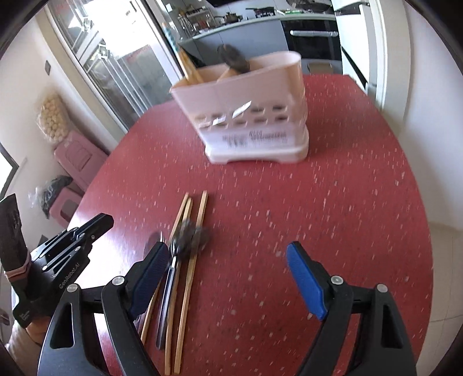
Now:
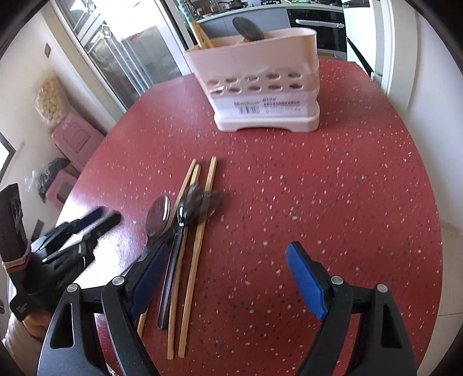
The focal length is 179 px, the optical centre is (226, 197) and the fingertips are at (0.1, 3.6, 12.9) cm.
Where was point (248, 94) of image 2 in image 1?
[235, 128]
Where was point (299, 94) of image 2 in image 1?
[284, 126]
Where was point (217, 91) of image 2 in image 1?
[205, 127]
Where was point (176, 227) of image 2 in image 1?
[170, 260]
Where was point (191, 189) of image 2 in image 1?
[184, 224]
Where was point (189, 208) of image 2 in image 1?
[182, 242]
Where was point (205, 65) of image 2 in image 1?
[191, 102]
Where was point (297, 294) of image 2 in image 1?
[278, 324]
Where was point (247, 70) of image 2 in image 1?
[232, 105]
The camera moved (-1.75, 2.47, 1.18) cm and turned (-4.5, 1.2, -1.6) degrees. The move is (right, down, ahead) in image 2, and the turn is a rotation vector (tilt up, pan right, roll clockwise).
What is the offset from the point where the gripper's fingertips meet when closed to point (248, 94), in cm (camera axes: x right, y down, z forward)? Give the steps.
Same point in image 1: (235, 128)
Lens distortion: too large to triangulate
Depth ≈ 18.8 cm
Right of the camera ≈ 2.6 cm
Down from the camera ≈ -12.5 cm
From the fingertips = (right, down, depth) - fingertips = (2.6, -12.5, 18.8) - (0.1, 3.6, 12.9) = (2.5, -16.1, 5.9) cm
Is that point where the fingertips would close? no
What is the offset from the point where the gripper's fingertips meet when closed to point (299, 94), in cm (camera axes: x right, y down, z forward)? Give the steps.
Same point in image 1: (284, 126)
Lens distortion: too large to triangulate
Depth ≈ 16.8 cm
Right of the camera ≈ 8.4 cm
Down from the camera ≈ -11.9 cm
From the fingertips = (right, down, depth) - fingertips = (8.4, -11.9, 16.8) - (0.1, 3.6, 12.9) = (8.3, -15.5, 3.9) cm
Is that point where the fingertips would close? no
